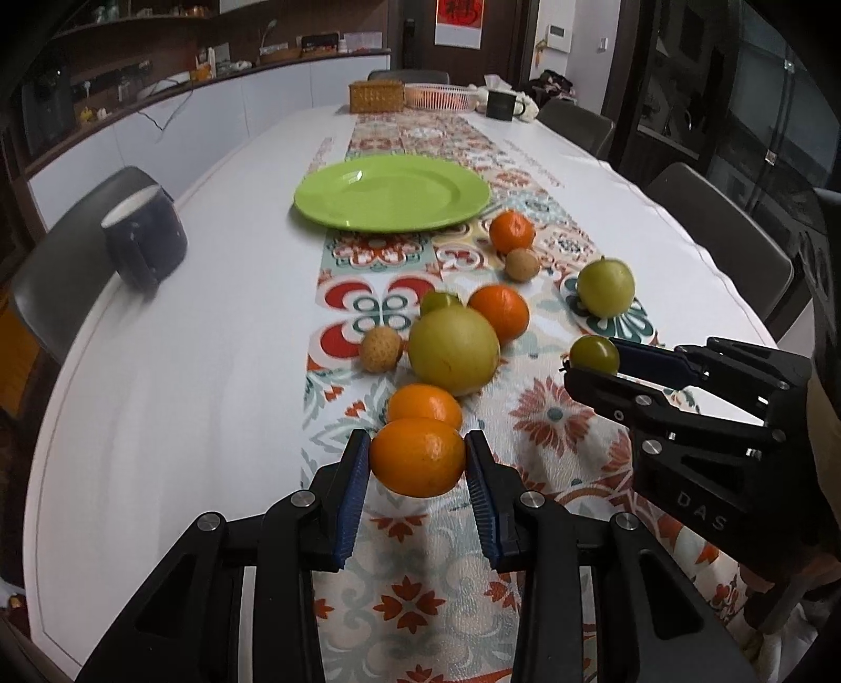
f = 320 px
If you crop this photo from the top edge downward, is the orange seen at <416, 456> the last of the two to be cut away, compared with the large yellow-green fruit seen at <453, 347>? Yes.
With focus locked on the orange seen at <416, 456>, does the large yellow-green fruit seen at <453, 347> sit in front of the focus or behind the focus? Behind the focus.
